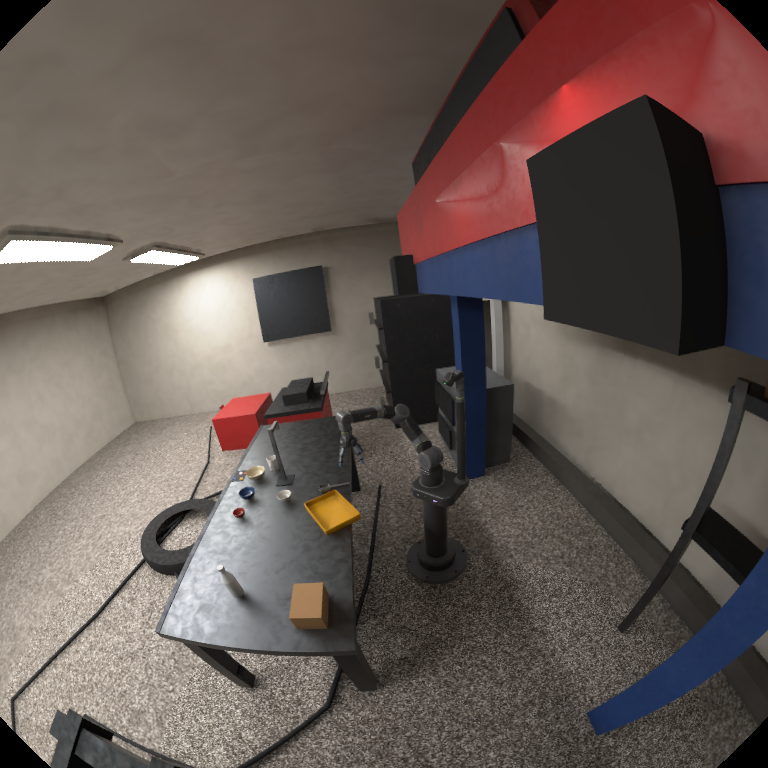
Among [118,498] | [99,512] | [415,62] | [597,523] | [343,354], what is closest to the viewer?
[415,62]

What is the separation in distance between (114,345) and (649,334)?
28.301ft

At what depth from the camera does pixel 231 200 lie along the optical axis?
2.654m

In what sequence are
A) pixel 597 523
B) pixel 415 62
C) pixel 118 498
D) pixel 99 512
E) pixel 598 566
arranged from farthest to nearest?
pixel 118 498 → pixel 99 512 → pixel 597 523 → pixel 598 566 → pixel 415 62

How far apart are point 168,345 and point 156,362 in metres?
0.569

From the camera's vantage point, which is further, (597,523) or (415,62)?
(597,523)

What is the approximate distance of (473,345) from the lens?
2.620 metres

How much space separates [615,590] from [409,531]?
71.23 inches

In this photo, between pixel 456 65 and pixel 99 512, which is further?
pixel 99 512

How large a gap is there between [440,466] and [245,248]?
18.434 ft

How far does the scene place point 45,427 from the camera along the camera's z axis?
3095 millimetres

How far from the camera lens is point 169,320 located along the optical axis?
544.8cm

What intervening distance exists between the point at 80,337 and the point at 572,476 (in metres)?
8.814

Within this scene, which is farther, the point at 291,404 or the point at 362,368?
the point at 362,368

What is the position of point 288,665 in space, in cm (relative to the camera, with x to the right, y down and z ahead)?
(-60.9, 179.5, 129.6)

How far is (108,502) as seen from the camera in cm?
288.8

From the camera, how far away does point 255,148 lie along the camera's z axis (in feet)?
5.578

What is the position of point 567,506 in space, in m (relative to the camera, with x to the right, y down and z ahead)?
(1.718, 1.147, 2.352)

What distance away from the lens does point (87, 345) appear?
4.486 meters

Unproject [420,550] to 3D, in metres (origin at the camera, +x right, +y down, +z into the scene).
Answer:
(0.279, 1.270, 2.090)

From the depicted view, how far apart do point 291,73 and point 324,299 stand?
4.723 metres

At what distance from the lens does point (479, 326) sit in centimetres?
257.3

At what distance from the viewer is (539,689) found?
936 mm
